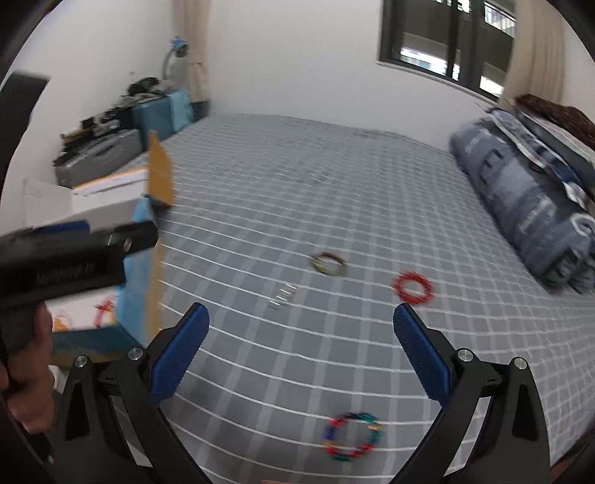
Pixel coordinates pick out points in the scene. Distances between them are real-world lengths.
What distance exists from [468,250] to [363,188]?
0.354 metres

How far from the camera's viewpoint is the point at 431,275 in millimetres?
392

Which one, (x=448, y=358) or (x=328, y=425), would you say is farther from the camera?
(x=328, y=425)

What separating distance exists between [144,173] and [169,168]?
89mm

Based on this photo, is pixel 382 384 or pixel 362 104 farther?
pixel 362 104

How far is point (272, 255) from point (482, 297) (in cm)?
42.2

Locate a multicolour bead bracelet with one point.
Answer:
[351, 438]

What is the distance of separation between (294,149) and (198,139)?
0.472 m

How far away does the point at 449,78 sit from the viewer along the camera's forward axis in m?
0.791

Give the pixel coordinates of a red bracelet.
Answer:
[413,287]

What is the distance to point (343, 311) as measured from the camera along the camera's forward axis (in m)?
0.321

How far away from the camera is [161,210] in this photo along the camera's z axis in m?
0.486

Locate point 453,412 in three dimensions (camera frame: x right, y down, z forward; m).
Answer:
(0.041, 0.047, 0.040)

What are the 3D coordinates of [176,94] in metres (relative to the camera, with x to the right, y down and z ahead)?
(-0.698, -0.812, 0.920)

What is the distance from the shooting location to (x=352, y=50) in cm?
81.8

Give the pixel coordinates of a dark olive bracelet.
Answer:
(329, 264)

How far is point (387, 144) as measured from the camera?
94.6 centimetres

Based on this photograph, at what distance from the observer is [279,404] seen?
21.2 centimetres

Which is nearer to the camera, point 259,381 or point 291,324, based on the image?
point 259,381

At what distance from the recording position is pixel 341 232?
18.92 inches
